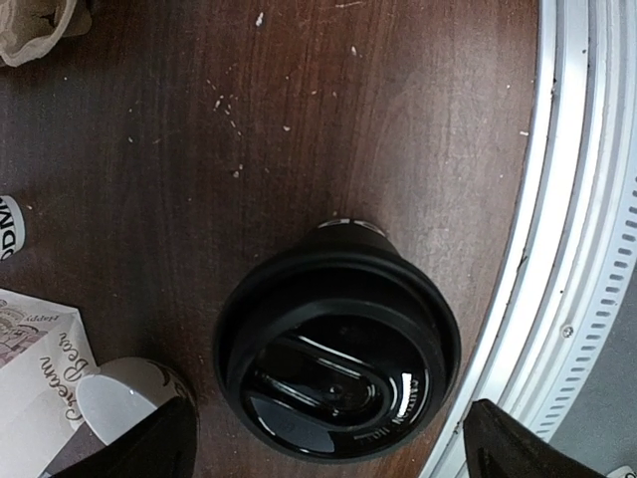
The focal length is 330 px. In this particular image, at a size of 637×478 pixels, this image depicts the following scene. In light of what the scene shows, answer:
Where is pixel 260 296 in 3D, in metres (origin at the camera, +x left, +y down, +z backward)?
(0.021, 0.015, -0.102)

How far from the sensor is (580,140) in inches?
6.94

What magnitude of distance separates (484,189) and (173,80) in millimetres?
219

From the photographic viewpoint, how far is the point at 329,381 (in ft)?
0.32

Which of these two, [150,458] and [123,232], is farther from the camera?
[123,232]

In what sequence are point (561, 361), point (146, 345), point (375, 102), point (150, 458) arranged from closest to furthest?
point (150, 458), point (375, 102), point (561, 361), point (146, 345)

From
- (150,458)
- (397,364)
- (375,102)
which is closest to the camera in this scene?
(150,458)

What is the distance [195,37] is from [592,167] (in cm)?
28.7

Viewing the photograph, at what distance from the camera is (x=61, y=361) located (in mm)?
236

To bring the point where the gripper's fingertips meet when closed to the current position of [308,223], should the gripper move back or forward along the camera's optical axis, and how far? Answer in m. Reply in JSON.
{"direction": "forward", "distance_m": 0.121}

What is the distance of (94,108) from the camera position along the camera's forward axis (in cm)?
20.2

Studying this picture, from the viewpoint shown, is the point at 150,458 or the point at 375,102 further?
the point at 375,102

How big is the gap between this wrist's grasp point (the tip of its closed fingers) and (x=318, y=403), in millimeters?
9

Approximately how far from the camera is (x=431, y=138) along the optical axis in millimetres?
190

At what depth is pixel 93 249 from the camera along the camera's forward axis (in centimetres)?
23.8

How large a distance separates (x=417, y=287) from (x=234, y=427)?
0.876 ft

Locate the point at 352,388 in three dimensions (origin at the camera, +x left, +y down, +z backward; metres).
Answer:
(-0.008, 0.044, -0.099)

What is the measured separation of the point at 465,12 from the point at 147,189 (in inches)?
9.76

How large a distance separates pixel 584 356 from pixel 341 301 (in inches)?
10.54

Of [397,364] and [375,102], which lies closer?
[397,364]

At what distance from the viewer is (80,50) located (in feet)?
0.62

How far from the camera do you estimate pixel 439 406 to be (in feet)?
0.33

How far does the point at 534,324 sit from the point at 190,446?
0.24 meters

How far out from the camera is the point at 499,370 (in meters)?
0.23

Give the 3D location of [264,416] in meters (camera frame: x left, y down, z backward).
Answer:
(0.021, 0.057, -0.103)

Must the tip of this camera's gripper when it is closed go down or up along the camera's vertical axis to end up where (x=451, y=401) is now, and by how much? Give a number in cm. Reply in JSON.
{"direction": "down", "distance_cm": 7.5}

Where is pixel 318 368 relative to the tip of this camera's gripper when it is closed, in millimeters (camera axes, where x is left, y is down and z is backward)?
(4, -17, -4)
